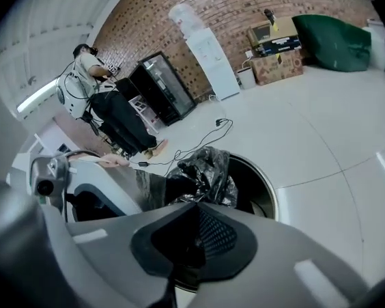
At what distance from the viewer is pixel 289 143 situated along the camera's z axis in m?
0.402

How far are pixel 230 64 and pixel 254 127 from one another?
1.291 meters

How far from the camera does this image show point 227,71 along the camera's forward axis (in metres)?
0.964

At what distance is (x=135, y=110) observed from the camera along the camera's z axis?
1586 millimetres

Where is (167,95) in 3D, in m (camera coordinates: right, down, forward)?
(-0.395, -0.877, 1.420)

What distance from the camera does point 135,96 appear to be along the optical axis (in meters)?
1.570

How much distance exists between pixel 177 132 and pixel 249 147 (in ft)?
3.190

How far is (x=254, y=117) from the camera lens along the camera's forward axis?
674 millimetres

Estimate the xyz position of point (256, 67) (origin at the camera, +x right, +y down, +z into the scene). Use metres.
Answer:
(0.712, -0.982, 0.827)

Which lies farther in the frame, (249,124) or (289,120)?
(249,124)

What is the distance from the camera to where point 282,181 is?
330 mm

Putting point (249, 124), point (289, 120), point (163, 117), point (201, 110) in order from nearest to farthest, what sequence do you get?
point (289, 120)
point (249, 124)
point (201, 110)
point (163, 117)

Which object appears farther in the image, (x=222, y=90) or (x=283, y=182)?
(x=222, y=90)

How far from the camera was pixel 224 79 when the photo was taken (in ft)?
3.437

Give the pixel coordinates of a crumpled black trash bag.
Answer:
[205,174]

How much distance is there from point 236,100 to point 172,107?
969mm

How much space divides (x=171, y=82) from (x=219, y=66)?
78.2 centimetres

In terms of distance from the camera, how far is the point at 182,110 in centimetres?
160.1
